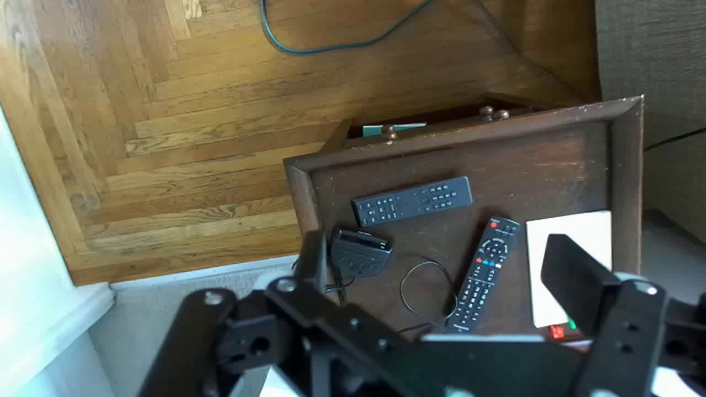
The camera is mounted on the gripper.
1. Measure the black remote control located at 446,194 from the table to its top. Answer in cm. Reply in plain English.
Its top is 2.6 cm up.
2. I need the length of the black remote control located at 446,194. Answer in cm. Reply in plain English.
17.5 cm, roughly.
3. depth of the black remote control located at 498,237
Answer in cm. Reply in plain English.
The black remote control located at 498,237 sits about 61.8 cm away.
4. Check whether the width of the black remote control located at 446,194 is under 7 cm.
yes
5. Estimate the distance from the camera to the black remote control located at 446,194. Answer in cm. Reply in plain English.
Somewhere near 60.2 cm.
